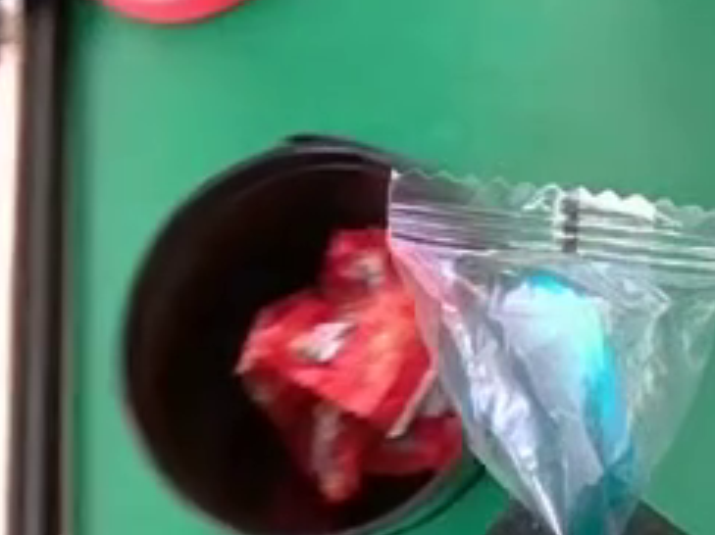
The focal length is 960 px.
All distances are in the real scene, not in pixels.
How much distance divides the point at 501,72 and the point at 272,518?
0.819 ft

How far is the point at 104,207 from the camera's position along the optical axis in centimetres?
52.9

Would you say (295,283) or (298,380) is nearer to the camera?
(298,380)

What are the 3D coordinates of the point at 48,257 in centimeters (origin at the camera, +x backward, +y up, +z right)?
(-51.9, 0.3, -15.6)

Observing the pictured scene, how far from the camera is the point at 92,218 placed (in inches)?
20.80

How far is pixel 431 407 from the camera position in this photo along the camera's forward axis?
1.263ft

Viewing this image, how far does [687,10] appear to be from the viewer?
0.456m

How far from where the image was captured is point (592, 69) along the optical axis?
0.463 meters

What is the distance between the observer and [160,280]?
38.0 cm

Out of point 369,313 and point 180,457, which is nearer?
point 180,457

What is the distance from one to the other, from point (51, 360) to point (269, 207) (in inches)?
6.98

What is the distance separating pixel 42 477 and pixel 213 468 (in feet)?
0.485

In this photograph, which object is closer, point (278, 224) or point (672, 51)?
point (278, 224)

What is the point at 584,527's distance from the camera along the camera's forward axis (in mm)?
91

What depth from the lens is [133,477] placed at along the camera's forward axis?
47.7 cm

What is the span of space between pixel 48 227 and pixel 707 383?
1.121ft

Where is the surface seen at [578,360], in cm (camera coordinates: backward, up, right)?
(-10.0, -1.0, 2.4)
